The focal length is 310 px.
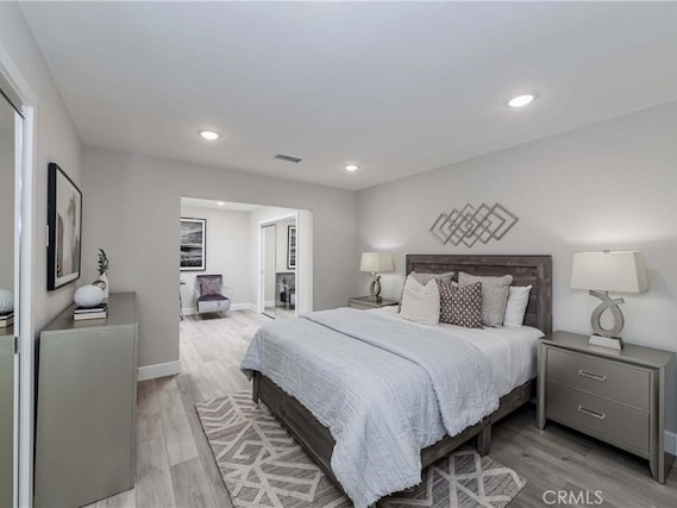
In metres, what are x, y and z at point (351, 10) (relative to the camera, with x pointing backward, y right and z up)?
(-1.36, 0.06, 1.07)

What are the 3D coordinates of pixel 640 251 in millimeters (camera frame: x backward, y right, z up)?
(-2306, 2193, 17)

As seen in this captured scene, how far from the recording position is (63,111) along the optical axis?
83.9 inches

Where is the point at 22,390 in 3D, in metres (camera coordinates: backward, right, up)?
(-1.44, -1.50, -0.65)

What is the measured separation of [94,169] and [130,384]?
2.36m

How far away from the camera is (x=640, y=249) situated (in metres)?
2.32

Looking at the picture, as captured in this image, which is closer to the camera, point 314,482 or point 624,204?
point 314,482

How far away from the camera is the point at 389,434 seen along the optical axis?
1509mm

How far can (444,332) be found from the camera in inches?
95.7

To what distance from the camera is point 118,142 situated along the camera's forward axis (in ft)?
9.50

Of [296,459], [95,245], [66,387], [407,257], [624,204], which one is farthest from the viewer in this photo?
[407,257]

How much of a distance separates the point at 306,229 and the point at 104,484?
3.52 meters

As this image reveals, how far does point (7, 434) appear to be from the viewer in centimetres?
138

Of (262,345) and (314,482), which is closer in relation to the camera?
(314,482)

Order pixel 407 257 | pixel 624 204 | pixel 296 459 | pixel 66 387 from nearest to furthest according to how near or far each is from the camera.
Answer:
pixel 66 387
pixel 296 459
pixel 624 204
pixel 407 257

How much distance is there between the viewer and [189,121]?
8.08 feet

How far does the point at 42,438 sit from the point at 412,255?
363 cm

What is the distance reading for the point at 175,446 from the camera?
7.07 ft

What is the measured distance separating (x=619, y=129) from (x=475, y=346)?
79.4 inches

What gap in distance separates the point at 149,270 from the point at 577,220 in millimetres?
4103

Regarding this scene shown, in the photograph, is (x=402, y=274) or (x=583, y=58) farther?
(x=402, y=274)

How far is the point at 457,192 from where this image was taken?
3559mm

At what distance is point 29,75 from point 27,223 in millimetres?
701
